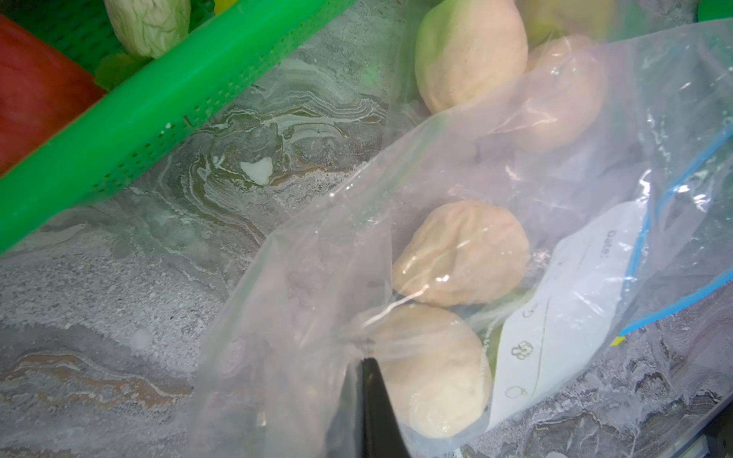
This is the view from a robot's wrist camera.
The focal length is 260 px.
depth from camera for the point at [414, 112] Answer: ~0.213 m
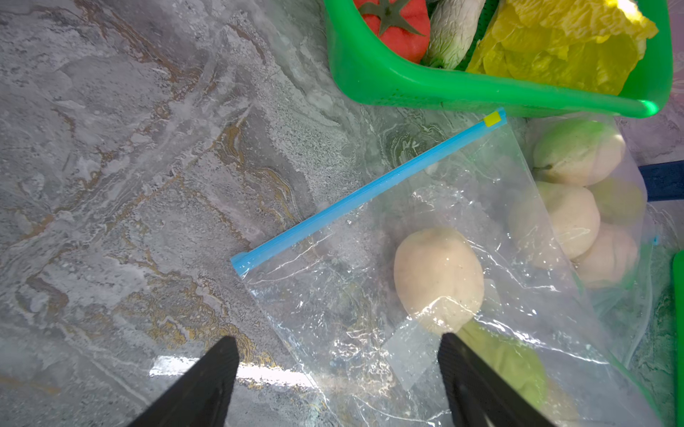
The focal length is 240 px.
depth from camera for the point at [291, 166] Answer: ~0.207 m
